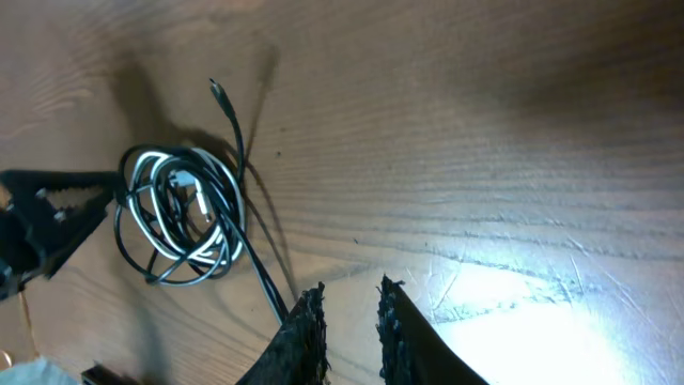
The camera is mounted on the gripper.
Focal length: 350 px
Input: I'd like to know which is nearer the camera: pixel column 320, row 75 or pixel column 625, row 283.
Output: pixel column 625, row 283
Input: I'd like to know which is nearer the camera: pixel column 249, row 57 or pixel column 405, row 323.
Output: pixel column 405, row 323
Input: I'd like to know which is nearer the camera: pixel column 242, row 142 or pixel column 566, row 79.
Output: pixel column 566, row 79
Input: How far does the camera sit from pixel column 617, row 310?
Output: 14.6 centimetres
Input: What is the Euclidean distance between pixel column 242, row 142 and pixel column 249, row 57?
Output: 6.3 centimetres
